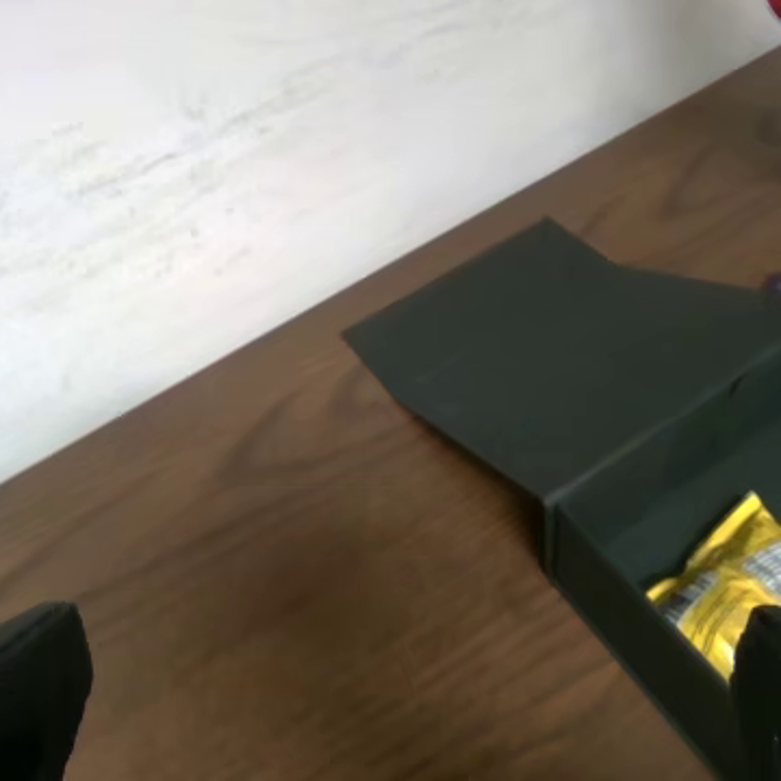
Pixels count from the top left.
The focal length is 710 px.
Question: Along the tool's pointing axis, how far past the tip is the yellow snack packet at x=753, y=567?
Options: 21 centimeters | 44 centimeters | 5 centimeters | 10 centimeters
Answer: 21 centimeters

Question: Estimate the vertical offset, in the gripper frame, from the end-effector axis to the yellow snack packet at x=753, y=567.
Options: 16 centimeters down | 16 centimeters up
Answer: 16 centimeters down

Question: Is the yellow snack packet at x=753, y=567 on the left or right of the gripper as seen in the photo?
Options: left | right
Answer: right

